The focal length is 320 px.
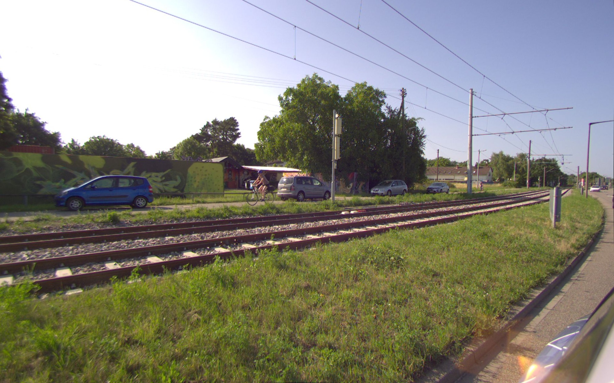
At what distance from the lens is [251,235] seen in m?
7.30

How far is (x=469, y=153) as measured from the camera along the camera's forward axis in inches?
1208

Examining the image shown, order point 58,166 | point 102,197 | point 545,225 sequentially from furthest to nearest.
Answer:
point 58,166, point 102,197, point 545,225

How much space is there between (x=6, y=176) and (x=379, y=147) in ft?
99.2

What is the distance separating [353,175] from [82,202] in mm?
26398

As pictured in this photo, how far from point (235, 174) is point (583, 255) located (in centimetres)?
4864

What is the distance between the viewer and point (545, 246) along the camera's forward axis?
645cm

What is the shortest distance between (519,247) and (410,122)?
3338 centimetres

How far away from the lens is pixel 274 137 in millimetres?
35603

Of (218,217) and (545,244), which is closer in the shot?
(545,244)

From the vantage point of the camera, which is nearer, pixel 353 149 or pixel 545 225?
pixel 545 225

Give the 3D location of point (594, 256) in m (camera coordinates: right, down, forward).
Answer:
(6.75, 1.52, 7.33)

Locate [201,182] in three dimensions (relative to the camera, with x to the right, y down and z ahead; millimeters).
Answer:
(-8541, -479, 26658)

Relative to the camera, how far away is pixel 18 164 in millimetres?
19299

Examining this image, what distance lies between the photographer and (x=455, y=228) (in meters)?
7.54

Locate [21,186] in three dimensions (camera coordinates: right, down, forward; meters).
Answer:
(-17.23, -0.10, 19.43)

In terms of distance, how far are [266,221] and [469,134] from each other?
2679 centimetres

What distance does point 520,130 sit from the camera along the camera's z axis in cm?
2792

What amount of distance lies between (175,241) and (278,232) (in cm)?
236

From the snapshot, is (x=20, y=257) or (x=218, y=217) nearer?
(x=20, y=257)

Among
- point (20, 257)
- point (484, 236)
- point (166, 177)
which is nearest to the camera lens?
point (20, 257)

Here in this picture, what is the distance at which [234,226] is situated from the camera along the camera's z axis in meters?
8.98

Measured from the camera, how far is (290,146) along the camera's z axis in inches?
1298
